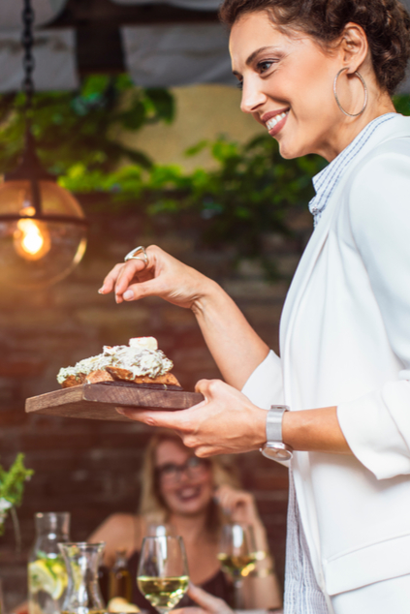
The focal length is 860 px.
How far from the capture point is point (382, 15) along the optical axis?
3.72 feet

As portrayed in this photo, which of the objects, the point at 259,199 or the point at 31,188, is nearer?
the point at 31,188

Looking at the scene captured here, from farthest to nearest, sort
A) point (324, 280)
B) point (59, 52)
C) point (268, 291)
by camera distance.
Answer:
point (268, 291) → point (59, 52) → point (324, 280)

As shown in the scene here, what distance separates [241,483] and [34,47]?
5.72 ft

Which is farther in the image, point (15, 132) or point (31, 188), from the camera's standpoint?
point (15, 132)

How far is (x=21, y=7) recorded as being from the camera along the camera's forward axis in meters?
2.53

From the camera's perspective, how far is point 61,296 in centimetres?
344

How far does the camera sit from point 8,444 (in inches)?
133

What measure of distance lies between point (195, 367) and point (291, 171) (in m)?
0.91

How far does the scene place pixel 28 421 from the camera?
3.40 metres

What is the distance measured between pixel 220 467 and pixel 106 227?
3.68 feet

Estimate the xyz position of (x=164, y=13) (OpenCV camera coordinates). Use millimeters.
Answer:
(-123, -888, 2588)

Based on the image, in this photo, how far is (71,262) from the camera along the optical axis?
229cm

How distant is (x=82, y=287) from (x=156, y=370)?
7.50 ft

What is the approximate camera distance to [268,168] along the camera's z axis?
11.8 feet

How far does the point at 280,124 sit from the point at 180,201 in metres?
2.40

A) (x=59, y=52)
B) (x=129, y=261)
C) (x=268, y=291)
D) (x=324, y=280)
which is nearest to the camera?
(x=324, y=280)

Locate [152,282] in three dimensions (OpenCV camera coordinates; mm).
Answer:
(-81, -38, 1330)

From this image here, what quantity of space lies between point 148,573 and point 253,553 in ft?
1.88

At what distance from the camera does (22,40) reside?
2.51m

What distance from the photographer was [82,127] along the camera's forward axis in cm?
395

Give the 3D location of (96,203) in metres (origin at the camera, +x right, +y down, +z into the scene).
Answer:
(-0.44, -0.42, 3.49)

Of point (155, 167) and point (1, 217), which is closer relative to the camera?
point (1, 217)
